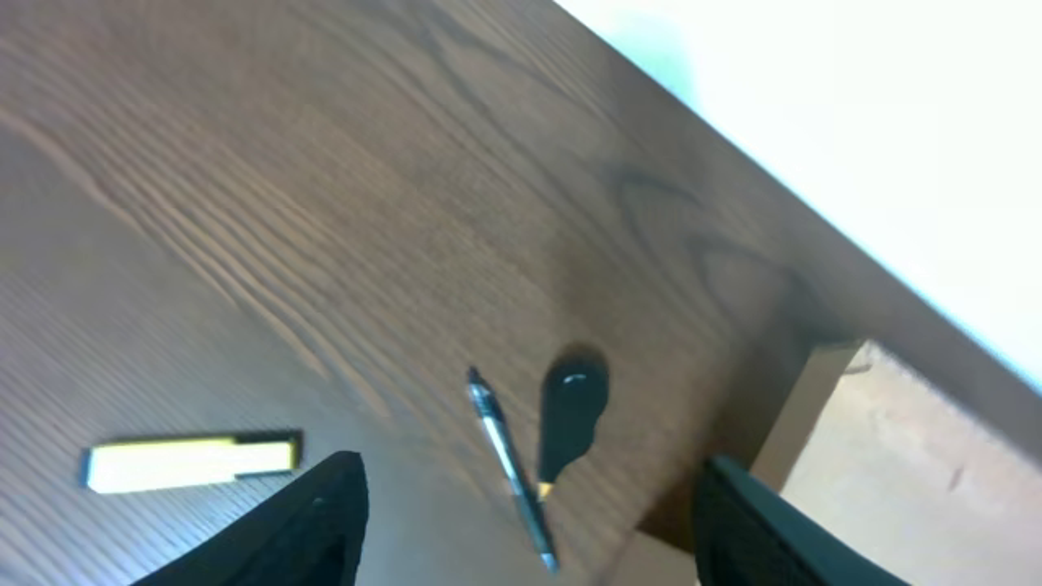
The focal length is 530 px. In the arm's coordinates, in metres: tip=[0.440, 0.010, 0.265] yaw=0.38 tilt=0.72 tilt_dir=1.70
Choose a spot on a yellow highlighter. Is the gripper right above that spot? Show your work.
Yellow highlighter: pixel (142, 464)
Going straight down, the gripper lands at: (434, 437)
Error right in the picture ~ -0.170 m
Error up in the picture ~ -0.017 m
Picture right, in the arm's axes = (cos(yaw), sin(yaw)) = (cos(0.38), sin(0.38)) = (0.929, 0.371)
Picture up, in the arm's axes = (-sin(yaw), cos(yaw)) = (-0.371, 0.929)
Move = error right * picture right + error up * picture up = -0.170 * (0.929, 0.371) + (-0.017) * (-0.371, 0.929) = (-0.152, -0.079) m
New position = tip + move = (0.440, 0.010) + (-0.152, -0.079) = (0.288, -0.069) m
Length of the move = sqrt((-0.152)**2 + (-0.079)**2) = 0.171 m
Lined up (within 0.02 m)? 0.171 >= 0.02, so no
